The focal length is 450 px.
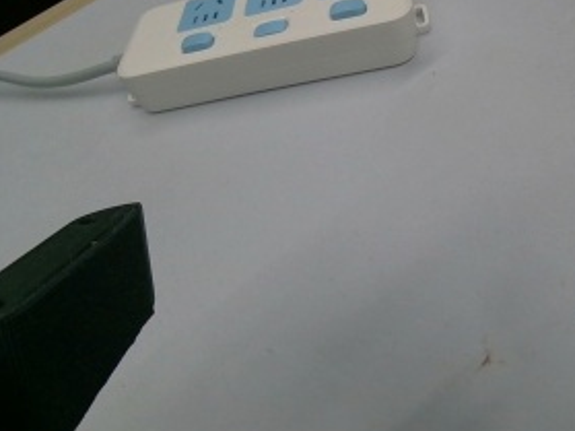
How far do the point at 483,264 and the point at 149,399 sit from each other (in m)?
0.13

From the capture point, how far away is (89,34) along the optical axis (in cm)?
36.5

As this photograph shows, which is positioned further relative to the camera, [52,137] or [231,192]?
[52,137]

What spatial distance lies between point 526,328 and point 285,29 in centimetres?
18.1

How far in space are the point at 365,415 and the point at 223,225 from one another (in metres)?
0.10

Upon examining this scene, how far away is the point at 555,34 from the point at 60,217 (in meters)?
0.27

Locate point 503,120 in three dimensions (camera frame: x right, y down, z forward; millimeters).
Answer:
(97, -43, 192)

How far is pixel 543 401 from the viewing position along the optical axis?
0.423ft

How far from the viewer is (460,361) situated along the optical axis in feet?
0.47

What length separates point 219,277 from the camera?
0.636 ft

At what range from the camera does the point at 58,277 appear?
0.230 feet

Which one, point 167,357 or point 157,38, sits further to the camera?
point 157,38

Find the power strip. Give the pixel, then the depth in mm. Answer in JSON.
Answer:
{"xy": [271, 29], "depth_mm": 235}

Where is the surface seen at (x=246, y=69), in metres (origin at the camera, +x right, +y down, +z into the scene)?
(-0.021, -0.078, 0.241)

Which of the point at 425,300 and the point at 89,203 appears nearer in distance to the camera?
the point at 425,300

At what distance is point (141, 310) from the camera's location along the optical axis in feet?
0.30

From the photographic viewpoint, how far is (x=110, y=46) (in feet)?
1.12

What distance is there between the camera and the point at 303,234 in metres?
0.19
